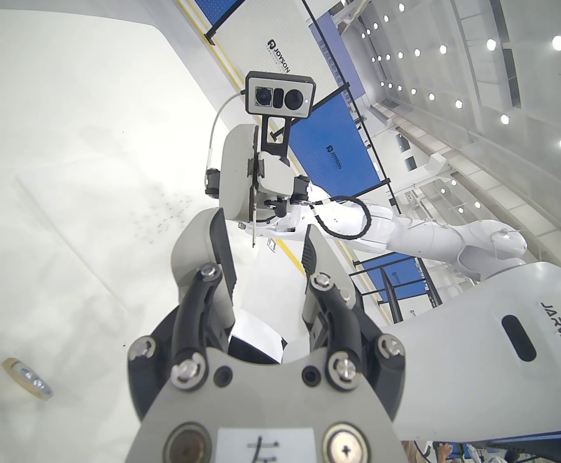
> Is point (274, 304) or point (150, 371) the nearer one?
point (150, 371)
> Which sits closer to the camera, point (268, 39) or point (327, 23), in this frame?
point (268, 39)
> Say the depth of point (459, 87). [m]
approx. 4.07 m
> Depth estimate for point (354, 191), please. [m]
approx. 3.29 m
